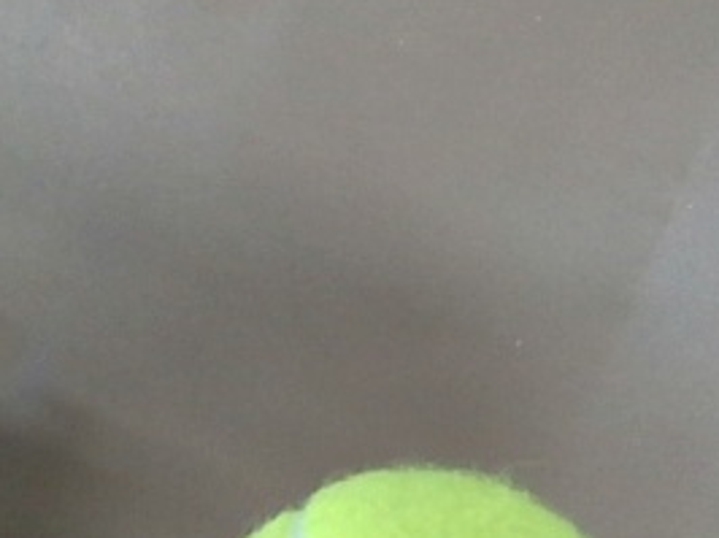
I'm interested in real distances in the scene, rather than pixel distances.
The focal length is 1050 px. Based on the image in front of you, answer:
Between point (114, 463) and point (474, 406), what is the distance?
18.4 centimetres

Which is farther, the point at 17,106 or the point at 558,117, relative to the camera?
the point at 17,106

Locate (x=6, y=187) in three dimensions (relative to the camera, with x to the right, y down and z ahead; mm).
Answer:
(-177, -41, 555)

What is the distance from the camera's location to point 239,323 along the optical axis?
0.522 metres

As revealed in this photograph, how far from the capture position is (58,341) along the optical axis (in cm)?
54.7

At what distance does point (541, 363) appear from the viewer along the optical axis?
19.04 inches

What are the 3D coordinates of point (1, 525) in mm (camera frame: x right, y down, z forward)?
(-180, 131, 553)

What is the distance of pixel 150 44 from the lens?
537 mm

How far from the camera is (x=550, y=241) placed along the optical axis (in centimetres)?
48.4

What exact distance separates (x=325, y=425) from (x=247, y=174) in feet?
0.421

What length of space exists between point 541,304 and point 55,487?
263mm

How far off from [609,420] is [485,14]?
19.9 centimetres

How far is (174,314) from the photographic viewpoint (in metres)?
0.531

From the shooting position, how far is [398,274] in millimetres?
502

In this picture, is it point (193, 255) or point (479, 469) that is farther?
point (193, 255)

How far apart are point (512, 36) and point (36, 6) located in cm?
24.4

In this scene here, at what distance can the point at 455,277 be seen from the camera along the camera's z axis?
19.48 inches

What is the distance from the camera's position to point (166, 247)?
1.747 feet

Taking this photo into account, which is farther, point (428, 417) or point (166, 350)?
point (166, 350)

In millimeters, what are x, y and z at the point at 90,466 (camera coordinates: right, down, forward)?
(-133, 99, 541)

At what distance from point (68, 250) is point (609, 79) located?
281mm
